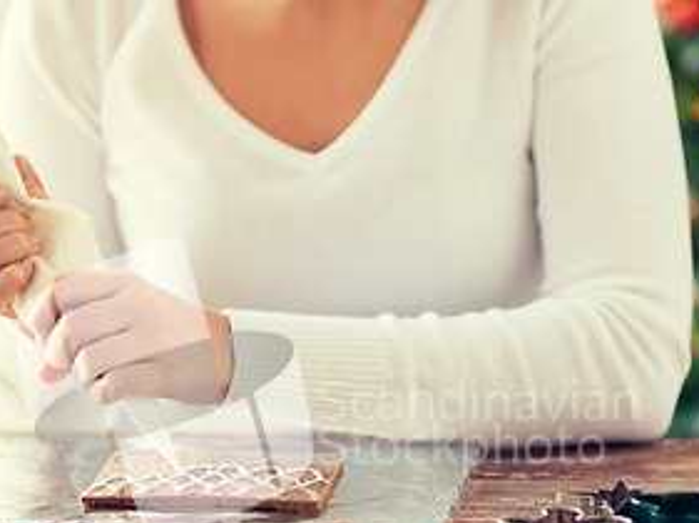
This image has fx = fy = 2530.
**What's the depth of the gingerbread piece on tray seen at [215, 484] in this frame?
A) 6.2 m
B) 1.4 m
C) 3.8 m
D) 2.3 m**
B

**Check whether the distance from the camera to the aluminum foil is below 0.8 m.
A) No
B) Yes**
A

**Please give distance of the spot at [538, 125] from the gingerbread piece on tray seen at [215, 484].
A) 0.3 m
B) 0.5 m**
B

